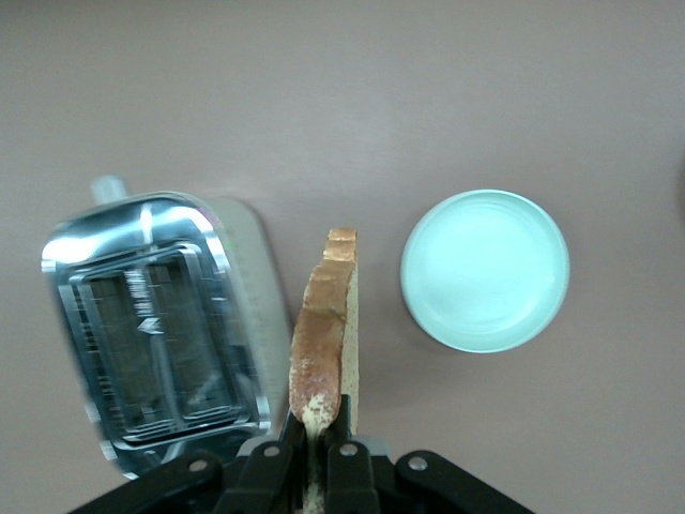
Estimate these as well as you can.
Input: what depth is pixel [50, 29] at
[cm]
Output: 49.3 centimetres or so.
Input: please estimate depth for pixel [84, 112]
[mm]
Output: 505 millimetres, roughly.
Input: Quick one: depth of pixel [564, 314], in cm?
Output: Somewhere near 52.7 centimetres.
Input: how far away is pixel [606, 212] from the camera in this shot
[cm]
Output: 51.0 centimetres, roughly.
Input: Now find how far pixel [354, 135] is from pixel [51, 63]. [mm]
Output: I get 377 millimetres.
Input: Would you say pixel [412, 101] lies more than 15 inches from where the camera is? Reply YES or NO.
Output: YES
